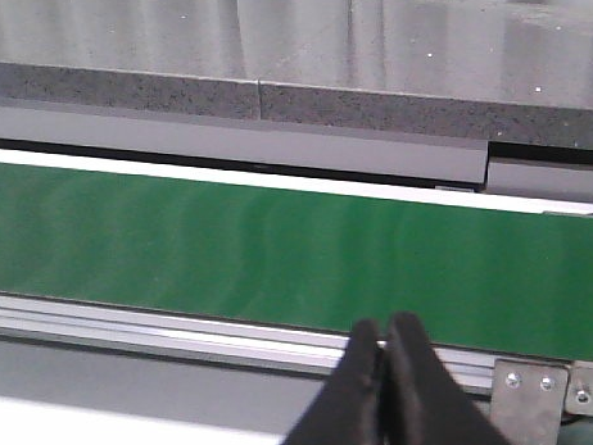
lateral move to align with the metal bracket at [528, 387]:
right 6.6 centimetres
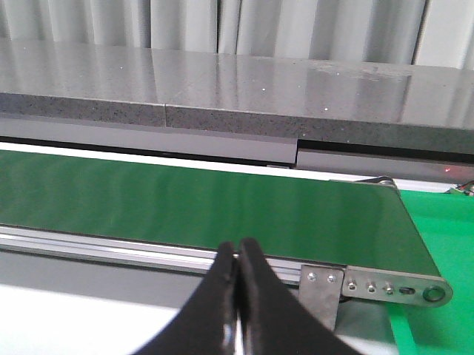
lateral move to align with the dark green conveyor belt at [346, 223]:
right 10.2 centimetres
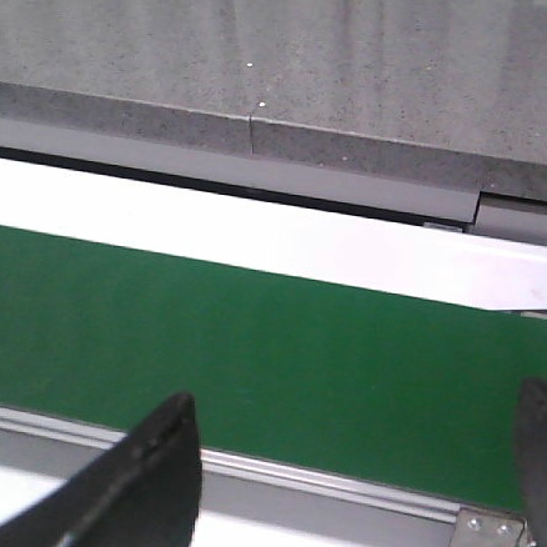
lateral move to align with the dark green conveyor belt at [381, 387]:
right 1.4 centimetres
